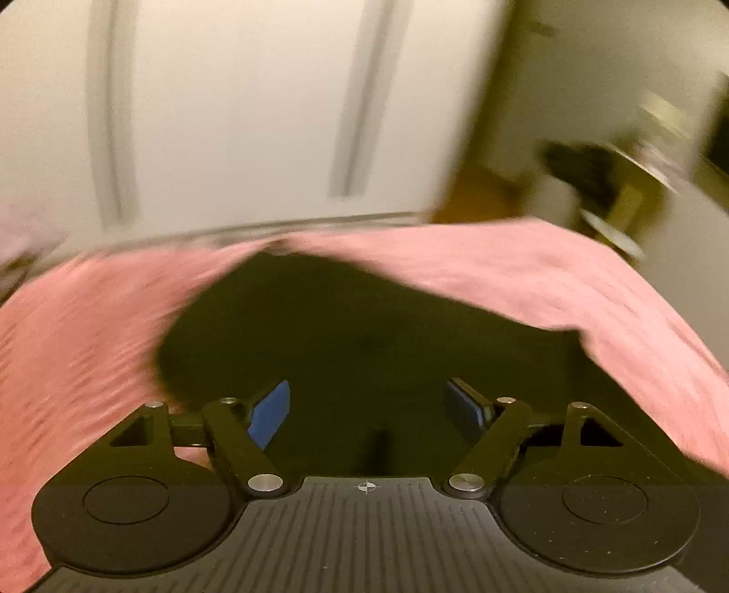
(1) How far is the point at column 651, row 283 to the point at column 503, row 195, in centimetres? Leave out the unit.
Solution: 116.9
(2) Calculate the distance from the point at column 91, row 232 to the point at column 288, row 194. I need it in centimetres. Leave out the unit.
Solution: 72.3
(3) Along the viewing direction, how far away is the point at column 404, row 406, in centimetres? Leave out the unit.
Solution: 24.4
